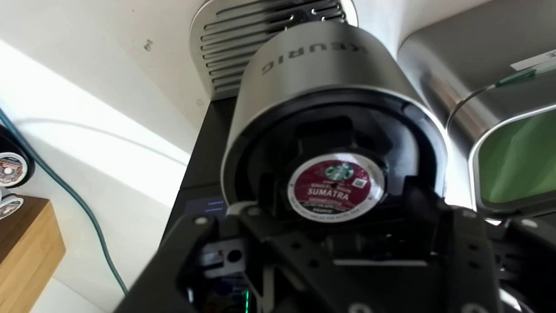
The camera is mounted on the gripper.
For the point at 414,208 and the point at 136,22, whose distance to the camera is larger?

the point at 136,22

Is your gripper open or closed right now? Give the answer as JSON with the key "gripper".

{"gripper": "open"}

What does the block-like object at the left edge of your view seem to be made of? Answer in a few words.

Light brown wood

Tell me by how much the point at 188,55 is farther from the camera than the coffee pod @ 332,195. A rough figure will do.

25 cm

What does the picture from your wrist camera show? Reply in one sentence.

I'm looking down at a Keurig coffee machine on a white surface, with a Starbucks Sumatra coffee pod in front of it near my black gripper, and a metal container to the right.

what depth is the point at 513,85 at
A rough figure will do.

26 cm

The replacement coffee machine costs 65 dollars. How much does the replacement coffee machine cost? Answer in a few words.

65 dollars

the depth at the point at 268,161? A rough figure will do.

17 cm

